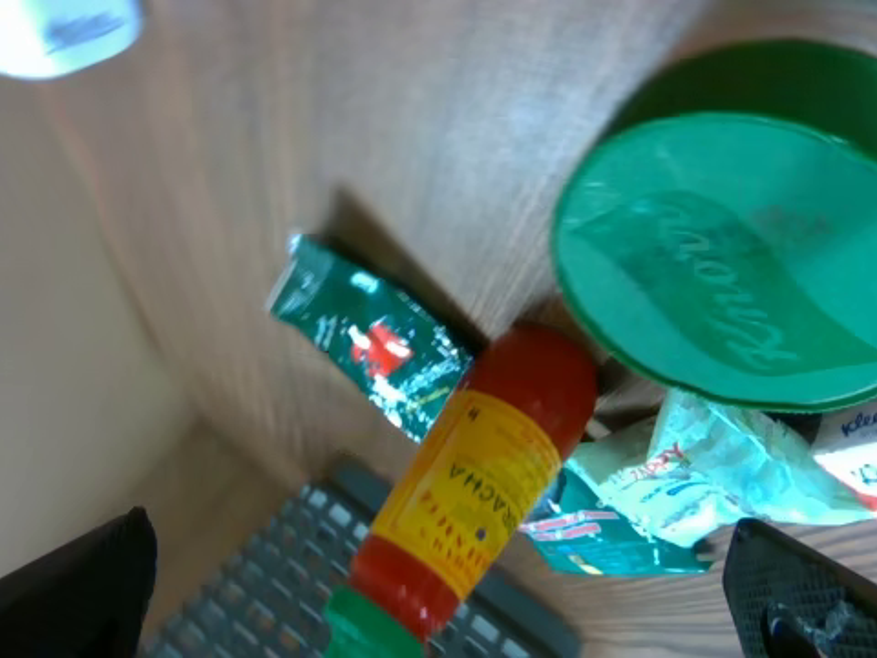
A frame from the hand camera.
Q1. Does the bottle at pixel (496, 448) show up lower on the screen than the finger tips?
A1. no

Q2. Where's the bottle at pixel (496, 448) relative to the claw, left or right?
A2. right

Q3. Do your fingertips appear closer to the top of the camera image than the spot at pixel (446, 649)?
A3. yes

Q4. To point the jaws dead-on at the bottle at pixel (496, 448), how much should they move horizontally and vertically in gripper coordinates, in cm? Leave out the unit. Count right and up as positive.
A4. 2.2, -7.2

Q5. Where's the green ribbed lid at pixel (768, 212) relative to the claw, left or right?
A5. right

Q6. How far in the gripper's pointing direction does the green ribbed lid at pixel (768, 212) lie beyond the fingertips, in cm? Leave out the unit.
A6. 1.7

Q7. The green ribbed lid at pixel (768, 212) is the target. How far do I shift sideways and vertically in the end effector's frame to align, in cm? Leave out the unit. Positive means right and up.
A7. 5.0, 5.0

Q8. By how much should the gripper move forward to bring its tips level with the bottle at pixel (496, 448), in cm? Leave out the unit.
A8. 12.5

